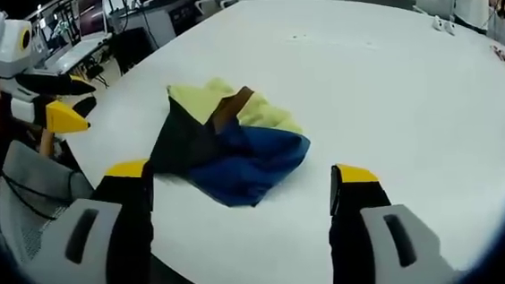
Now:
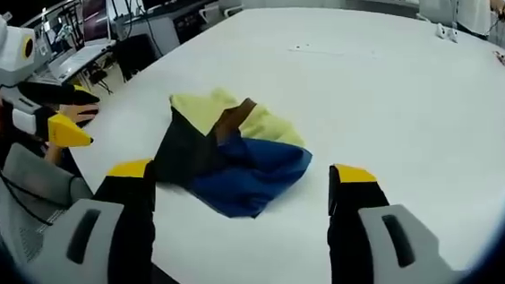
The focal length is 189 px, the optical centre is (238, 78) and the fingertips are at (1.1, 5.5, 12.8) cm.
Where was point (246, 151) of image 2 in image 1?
[245, 140]
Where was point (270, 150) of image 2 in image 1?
[269, 138]
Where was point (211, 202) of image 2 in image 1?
[210, 191]
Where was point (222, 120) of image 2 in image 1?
[220, 109]
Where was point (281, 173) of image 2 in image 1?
[280, 160]
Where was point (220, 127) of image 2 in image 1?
[218, 116]
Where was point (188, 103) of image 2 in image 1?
[186, 93]
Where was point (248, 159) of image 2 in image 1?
[246, 147]
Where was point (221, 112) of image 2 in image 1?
[219, 101]
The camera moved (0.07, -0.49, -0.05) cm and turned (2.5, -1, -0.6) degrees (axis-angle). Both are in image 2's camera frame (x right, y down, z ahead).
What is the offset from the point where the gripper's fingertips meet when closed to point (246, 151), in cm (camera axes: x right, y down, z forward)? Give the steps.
Same point in image 1: (245, 140)
Lens distortion: small
Without the rotation = (245, 140) rotated by (-2.5, 1, 0.6) degrees = (248, 149)
Parallax in x = 248 - 246 = 2 px, too small to triangulate
Depth ≈ 20.8 cm
Right of the camera ≈ 0.9 cm
Down from the camera ≈ 8.5 cm
Offset = (right, down, depth) - fingertips = (0.9, 8.5, 20.8) - (1.1, 5.5, 12.8) = (-0.2, 3.0, 8.0) cm
Between the fingers? no
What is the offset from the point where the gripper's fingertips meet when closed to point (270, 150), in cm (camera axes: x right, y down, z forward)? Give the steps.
Same point in image 1: (269, 138)
Lens distortion: small
Without the rotation = (269, 138) rotated by (-2.5, 1, 0.6) degrees = (272, 148)
Parallax in x = 272 - 270 = 2 px, too small to triangulate
Depth ≈ 19.4 cm
Right of the camera ≈ 3.5 cm
Down from the camera ≈ 7.9 cm
Offset = (right, down, depth) - fingertips = (3.5, 7.9, 19.4) - (1.1, 5.5, 12.8) = (2.4, 2.4, 6.6) cm
Between the fingers? no
